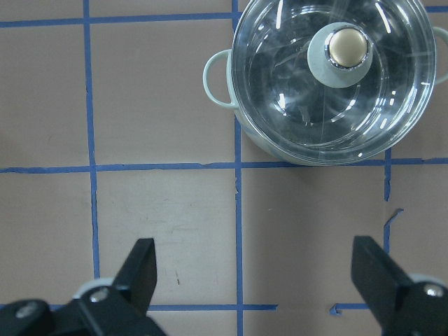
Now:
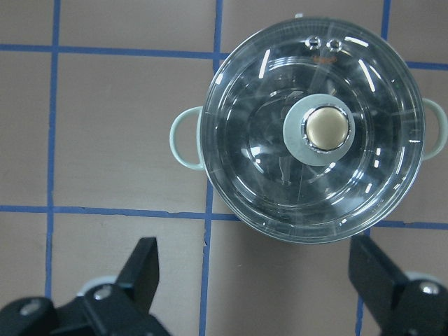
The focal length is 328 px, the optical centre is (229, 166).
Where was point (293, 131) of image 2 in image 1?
[316, 58]
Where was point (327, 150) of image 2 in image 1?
[350, 67]
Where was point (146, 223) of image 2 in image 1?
[181, 175]
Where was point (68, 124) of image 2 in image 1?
[104, 88]
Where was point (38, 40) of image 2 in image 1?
[72, 14]
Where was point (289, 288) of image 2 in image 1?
[318, 228]
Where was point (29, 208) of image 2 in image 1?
[73, 169]
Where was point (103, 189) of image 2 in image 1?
[139, 146]
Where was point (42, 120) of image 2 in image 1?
[80, 86]
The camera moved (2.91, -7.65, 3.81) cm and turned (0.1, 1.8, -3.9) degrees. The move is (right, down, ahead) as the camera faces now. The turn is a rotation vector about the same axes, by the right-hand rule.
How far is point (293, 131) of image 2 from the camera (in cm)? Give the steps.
Match in image 1: (316, 58)
Lens distortion: small
With the camera's turn undone = (316, 58) rotated by (-0.1, -1.8, 3.9) degrees = (312, 65)
Disparity in y = 65 - 131 = -66 px
Pixels from centre = 65 - 166 = -101 px
Depth = (focal length * move down - pixels from centre * move ahead) / disparity = (328 * (-7.65) - (-101) * 3.81) / (-66) = (-2509.2 - (-384.81)) / (-66) = -2124.39 / (-66) = 32.2 cm
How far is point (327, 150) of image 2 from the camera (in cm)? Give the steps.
Match in image 1: (350, 67)
Lens distortion: small
With the camera's turn undone = (350, 67) rotated by (-0.1, -1.8, 3.9) degrees = (345, 77)
Disparity in y = 77 - 150 = -73 px
Pixels from centre = 77 - 166 = -89 px
Depth = (focal length * move down - pixels from centre * move ahead) / disparity = (328 * (-7.65) - (-89) * 3.81) / (-73) = (-2509.2 - (-339.09)) / (-73) = -2170.11 / (-73) = 29.7 cm
